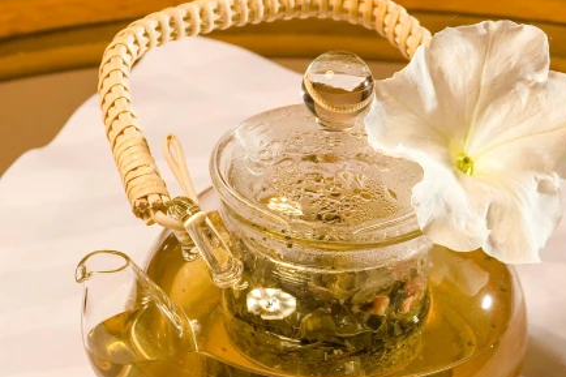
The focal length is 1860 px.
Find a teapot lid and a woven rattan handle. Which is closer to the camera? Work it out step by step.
Teapot lid: pixel (317, 165), depth ≈ 62.5 cm
Woven rattan handle: pixel (204, 24), depth ≈ 70.0 cm
Depths: 62.5 < 70.0
Answer: teapot lid
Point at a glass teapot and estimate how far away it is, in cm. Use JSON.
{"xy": [295, 257], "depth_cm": 60.7}
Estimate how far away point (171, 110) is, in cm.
90.8
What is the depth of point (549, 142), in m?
0.604
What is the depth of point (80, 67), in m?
0.919
